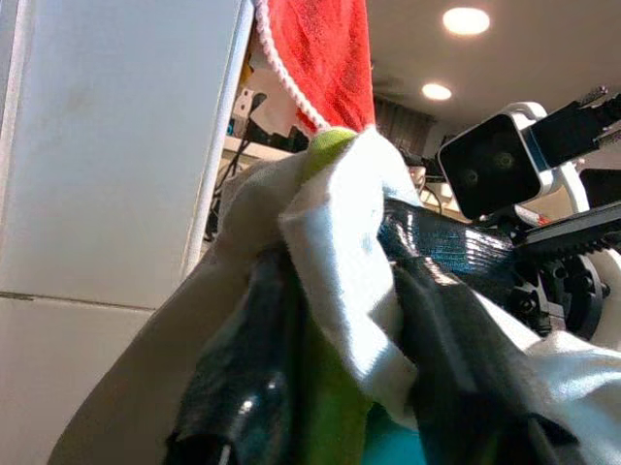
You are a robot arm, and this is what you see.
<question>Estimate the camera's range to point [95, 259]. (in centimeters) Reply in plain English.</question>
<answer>Point [95, 259] has a depth from the camera of 30.8 cm.</answer>
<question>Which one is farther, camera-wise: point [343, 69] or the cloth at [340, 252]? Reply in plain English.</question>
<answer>Of point [343, 69] and the cloth at [340, 252], the one with the larger depth is point [343, 69].</answer>
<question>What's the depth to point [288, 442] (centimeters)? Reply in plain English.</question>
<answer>Along the camera's viewing axis, point [288, 442] is 6.3 cm out.</answer>
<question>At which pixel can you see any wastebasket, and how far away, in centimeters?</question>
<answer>I can't spot any wastebasket.</answer>
